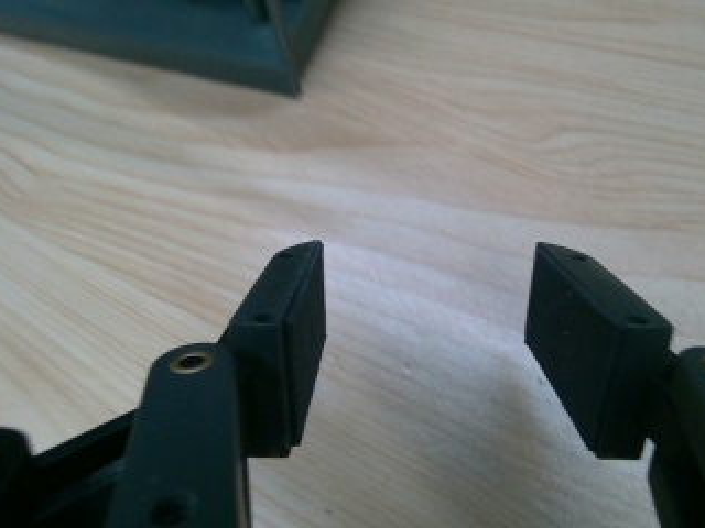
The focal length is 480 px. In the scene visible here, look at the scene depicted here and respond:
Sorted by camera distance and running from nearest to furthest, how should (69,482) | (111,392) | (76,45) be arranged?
(69,482) → (111,392) → (76,45)

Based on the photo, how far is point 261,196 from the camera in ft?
0.520

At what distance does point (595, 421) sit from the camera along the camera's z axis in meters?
0.074

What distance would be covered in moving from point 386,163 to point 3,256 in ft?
0.413

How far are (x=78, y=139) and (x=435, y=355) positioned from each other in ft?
0.505

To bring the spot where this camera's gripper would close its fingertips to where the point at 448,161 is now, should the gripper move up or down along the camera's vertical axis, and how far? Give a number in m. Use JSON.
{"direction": "up", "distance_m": 0.040}

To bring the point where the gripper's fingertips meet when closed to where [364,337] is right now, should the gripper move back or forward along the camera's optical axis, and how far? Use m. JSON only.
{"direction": "forward", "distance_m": 0.018}

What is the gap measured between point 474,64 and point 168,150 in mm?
117

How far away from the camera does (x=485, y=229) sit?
0.140 meters

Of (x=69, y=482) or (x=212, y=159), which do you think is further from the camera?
(x=212, y=159)

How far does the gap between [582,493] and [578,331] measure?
48 mm

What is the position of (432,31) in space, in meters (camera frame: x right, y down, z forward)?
(0.033, -0.094, 0.190)

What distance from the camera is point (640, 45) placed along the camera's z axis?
171 millimetres

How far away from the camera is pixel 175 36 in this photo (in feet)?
0.622

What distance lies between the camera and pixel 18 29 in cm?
22.3

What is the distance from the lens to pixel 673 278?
0.123m

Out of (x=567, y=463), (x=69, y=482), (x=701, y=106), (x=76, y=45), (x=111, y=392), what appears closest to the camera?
(x=69, y=482)

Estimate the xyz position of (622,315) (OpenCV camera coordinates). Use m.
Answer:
(0.041, 0.008, 0.069)

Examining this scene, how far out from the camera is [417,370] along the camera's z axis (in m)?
0.122

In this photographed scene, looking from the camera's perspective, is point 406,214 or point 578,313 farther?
point 406,214

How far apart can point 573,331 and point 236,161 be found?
12.6 centimetres

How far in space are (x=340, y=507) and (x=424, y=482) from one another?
20 mm

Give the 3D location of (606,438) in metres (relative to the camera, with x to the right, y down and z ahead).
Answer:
(0.041, 0.028, 0.073)

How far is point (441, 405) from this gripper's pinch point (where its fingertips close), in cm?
2.9

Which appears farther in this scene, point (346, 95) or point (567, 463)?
point (346, 95)

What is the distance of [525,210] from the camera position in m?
0.141

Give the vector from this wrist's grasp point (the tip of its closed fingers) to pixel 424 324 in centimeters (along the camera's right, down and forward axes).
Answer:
(0.2, 1.0, 1.7)
